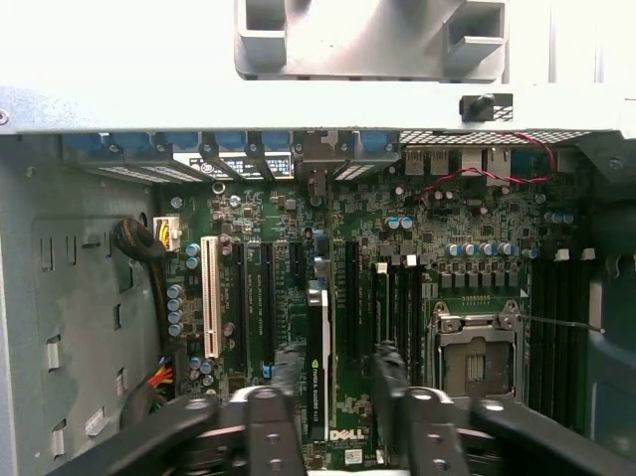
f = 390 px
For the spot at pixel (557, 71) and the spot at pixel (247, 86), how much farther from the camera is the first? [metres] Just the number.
0.176
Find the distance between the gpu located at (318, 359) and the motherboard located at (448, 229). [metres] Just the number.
0.143
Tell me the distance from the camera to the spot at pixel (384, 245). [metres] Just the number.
0.288
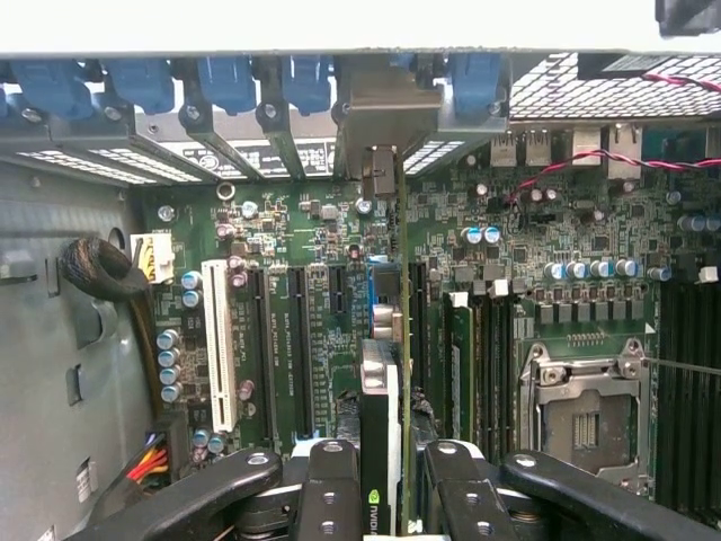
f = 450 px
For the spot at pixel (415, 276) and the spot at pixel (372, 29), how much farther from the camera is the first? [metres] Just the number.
0.151
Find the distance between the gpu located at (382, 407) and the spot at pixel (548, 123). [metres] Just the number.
0.153
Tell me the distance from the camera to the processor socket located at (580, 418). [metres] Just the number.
0.247
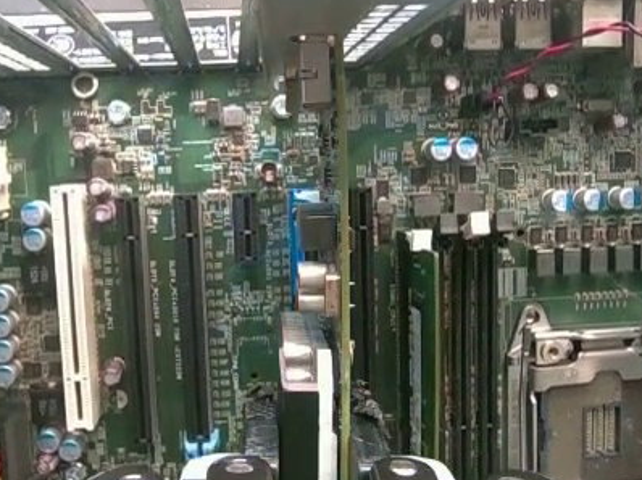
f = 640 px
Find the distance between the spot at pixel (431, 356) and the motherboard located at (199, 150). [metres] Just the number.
0.108
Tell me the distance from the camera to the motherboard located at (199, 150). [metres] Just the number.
0.226
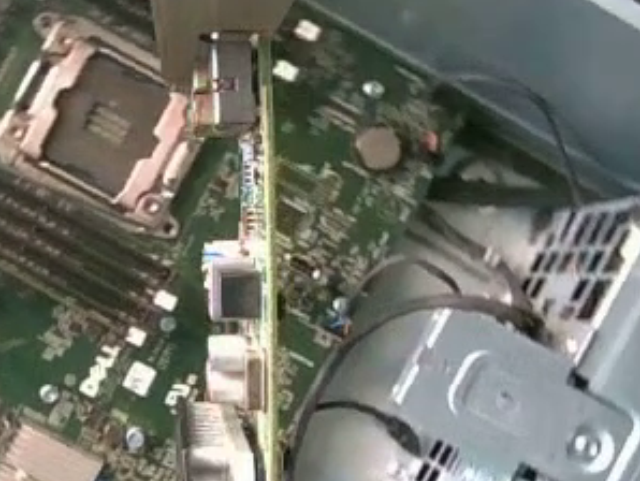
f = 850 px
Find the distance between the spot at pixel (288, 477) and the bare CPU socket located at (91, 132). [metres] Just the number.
0.181
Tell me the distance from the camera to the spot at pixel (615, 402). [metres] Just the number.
0.334
